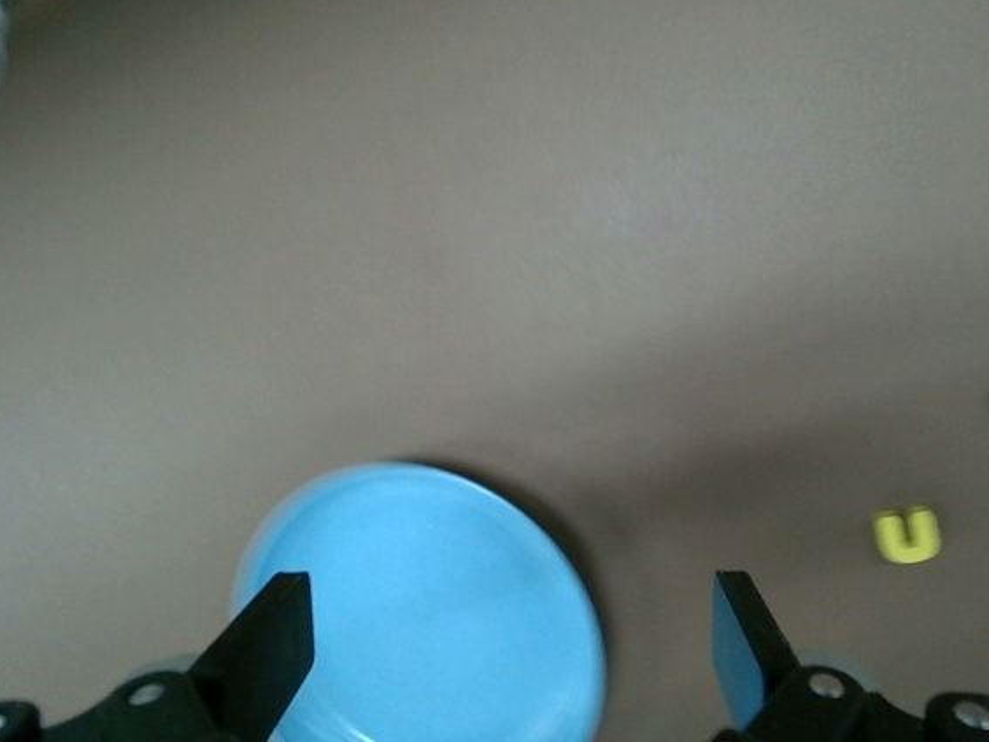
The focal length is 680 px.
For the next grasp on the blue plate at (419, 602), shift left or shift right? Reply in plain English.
In this image, the blue plate at (419, 602) sits on the gripper's left.
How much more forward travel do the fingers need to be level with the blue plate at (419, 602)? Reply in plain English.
The remaining forward travel before the fingers are even with the blue plate at (419, 602) is 7.6 inches.
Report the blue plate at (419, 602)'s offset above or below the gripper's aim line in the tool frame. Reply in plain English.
In the end effector frame, the vertical misalignment between the approach axis and the blue plate at (419, 602) is 4.0 inches down.
